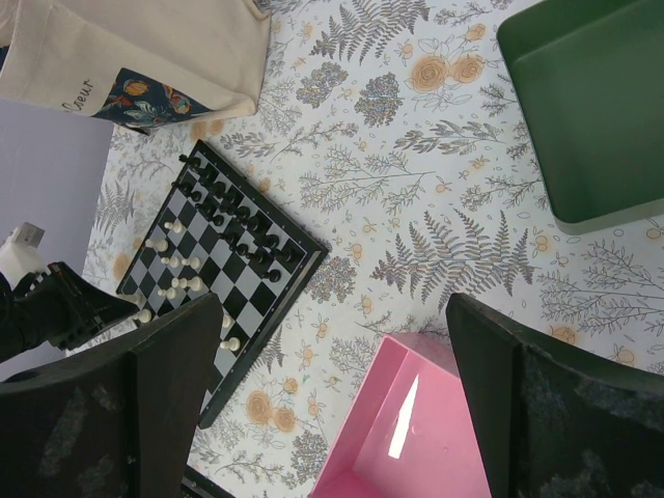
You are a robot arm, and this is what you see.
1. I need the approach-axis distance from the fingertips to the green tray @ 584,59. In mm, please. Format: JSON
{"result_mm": 271}
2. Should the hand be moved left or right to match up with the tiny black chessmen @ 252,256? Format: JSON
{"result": "left"}
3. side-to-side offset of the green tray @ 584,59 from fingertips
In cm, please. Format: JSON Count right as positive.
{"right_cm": 21.9}
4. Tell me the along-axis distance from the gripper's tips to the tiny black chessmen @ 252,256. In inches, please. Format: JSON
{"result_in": 9.2}
